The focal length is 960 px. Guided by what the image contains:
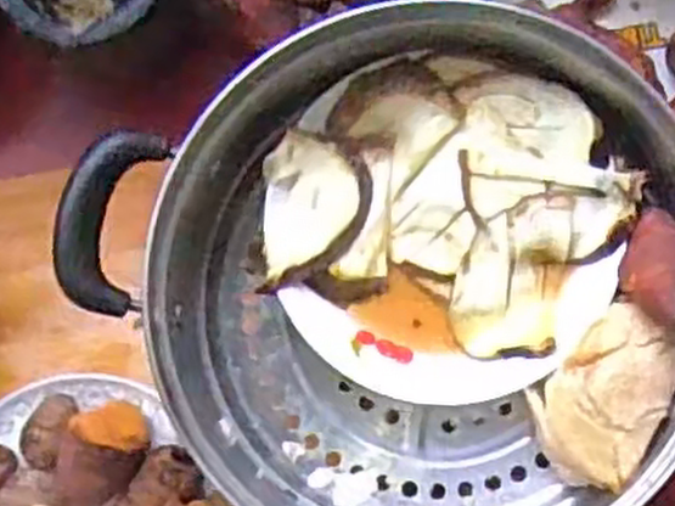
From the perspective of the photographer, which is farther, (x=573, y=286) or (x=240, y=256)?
(x=240, y=256)

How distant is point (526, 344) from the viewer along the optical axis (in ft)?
1.640

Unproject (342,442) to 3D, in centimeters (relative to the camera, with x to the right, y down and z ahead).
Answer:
(0.4, 10.3, 53.2)

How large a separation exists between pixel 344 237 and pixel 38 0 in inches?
9.69

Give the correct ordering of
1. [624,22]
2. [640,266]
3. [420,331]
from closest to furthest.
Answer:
[640,266]
[420,331]
[624,22]

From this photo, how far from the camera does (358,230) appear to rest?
521 millimetres

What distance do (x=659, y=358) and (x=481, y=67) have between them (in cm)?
17.8

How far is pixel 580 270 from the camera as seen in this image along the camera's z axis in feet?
1.650

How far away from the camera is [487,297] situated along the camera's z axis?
507 millimetres

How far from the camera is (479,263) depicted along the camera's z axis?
0.511m

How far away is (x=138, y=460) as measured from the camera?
1.911 ft

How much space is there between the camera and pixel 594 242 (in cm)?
50.2

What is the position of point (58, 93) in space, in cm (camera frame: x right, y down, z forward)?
(-19.2, -11.2, 69.3)

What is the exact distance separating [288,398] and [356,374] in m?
0.049

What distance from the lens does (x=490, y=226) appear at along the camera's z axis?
1.659 ft

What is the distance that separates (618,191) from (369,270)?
0.461ft

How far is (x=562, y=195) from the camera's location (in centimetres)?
50.5

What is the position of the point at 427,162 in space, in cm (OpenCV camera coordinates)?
(5.0, -5.0, 52.6)

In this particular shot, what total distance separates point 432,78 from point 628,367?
0.184 meters

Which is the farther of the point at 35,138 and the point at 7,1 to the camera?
the point at 35,138

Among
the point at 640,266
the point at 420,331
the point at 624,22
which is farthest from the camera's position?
the point at 624,22

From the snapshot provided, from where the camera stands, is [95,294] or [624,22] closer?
[95,294]

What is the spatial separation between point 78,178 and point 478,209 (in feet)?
0.660
